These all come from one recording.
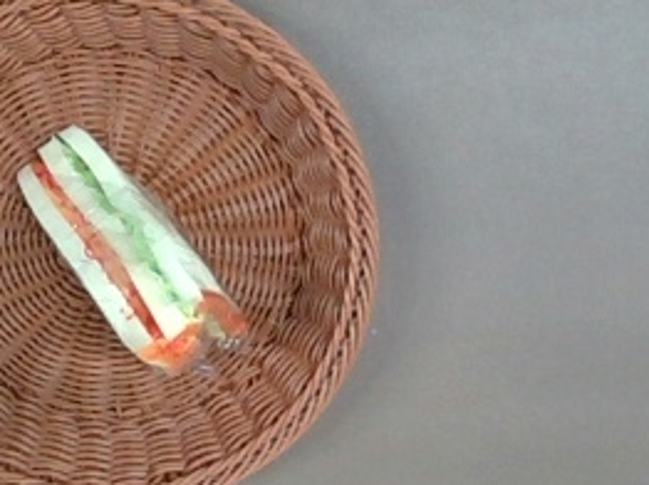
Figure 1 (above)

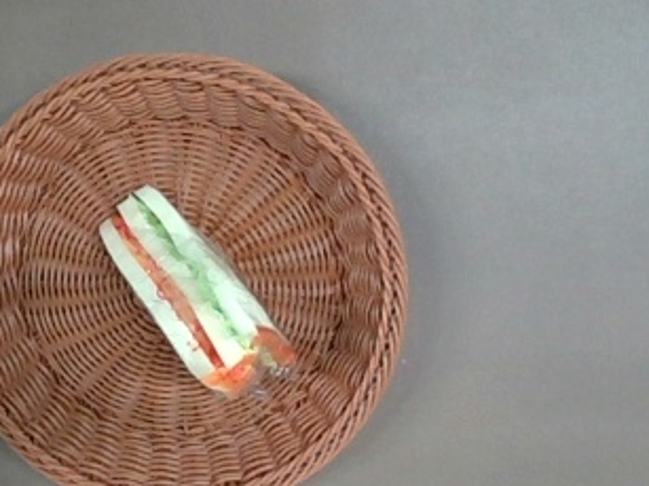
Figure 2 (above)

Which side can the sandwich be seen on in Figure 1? left
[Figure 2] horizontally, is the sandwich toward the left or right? left
